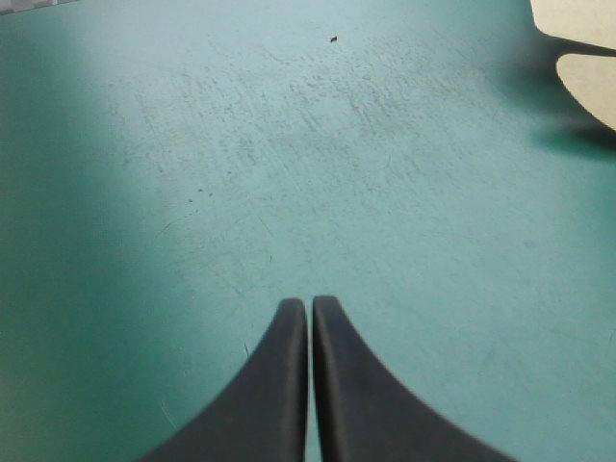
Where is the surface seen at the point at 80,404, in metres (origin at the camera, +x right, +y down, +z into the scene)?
(-0.130, 0.115, 0.279)

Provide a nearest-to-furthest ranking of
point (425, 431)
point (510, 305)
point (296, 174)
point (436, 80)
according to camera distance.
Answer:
point (425, 431) < point (510, 305) < point (296, 174) < point (436, 80)

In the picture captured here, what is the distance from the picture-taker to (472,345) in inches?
11.71

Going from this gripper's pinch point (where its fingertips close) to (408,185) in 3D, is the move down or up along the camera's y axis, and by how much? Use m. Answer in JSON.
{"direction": "up", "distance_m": 0.050}

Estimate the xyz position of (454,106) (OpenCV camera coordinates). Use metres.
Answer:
(0.147, -0.099, 0.466)

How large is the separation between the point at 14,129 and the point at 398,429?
1.637ft

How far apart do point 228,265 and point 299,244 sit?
54mm

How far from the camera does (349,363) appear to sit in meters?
0.085

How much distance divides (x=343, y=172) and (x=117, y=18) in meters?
0.399

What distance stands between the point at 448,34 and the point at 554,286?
35.0 centimetres

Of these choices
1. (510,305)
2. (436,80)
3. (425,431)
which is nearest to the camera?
(425,431)

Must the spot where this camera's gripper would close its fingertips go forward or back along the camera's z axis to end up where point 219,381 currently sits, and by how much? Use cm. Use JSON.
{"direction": "forward", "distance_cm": 16.5}

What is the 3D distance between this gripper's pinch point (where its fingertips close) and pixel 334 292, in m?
0.208

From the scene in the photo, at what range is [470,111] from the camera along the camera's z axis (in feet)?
1.511

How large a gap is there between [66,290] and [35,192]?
113 mm

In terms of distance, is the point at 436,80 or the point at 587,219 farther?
the point at 436,80

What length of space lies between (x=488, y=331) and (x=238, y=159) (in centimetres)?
24.4

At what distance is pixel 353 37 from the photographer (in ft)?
1.855

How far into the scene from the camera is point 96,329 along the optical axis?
1.021 ft

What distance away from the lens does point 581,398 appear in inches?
10.79

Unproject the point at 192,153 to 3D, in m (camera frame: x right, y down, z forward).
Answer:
(-0.101, -0.048, 0.428)

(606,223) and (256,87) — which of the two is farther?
(256,87)

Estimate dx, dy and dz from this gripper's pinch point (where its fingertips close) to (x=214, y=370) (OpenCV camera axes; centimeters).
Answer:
(-5.6, 6.7, 17.0)

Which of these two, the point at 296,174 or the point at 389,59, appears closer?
the point at 296,174

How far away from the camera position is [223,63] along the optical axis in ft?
1.746

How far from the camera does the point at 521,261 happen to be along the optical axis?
0.340 meters

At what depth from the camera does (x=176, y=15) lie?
0.612 metres
